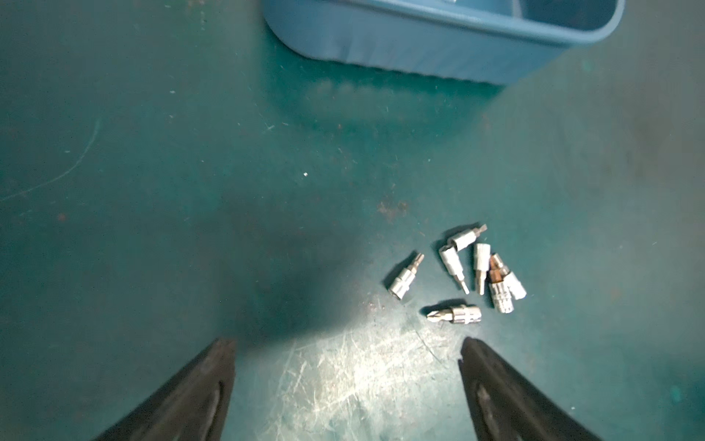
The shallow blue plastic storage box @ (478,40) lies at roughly 14.5 cm from the camera.
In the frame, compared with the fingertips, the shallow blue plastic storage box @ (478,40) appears higher.
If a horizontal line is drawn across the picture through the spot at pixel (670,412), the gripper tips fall above it.
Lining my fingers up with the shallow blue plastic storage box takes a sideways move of 7.6 cm right.
